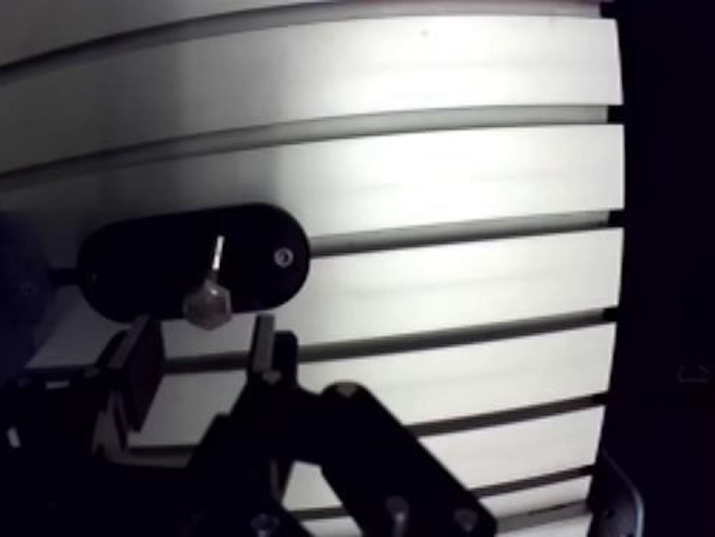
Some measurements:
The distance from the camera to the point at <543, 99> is 0.224 meters.
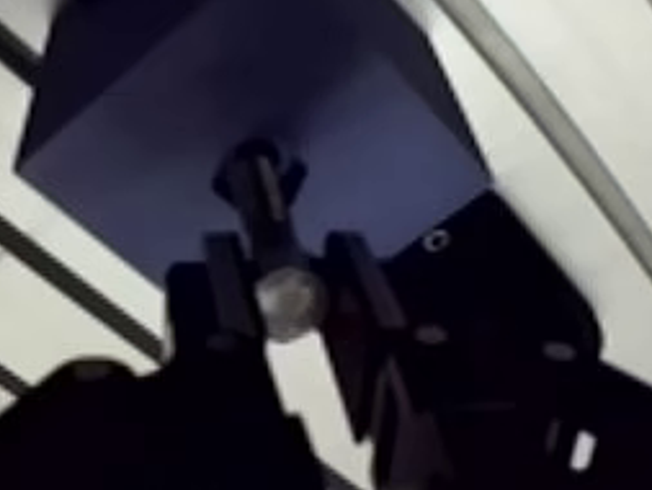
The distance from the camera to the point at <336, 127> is 0.203 meters.
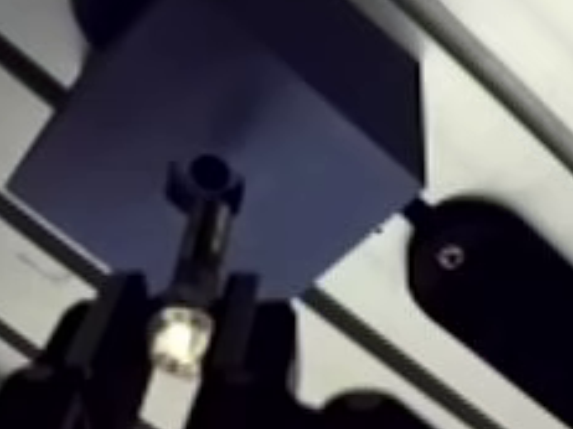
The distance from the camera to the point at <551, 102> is 0.279 meters.
